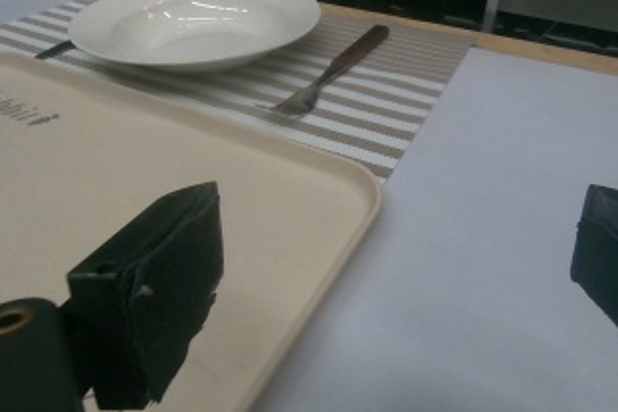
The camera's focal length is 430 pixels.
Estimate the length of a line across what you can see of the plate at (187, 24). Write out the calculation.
True size ≈ 20.5 cm
Edge pixels: (70, 24), (315, 24)
Size in the image = 315 - 70 = 245 px
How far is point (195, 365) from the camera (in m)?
0.171
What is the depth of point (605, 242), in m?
0.083
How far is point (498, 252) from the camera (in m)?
0.224
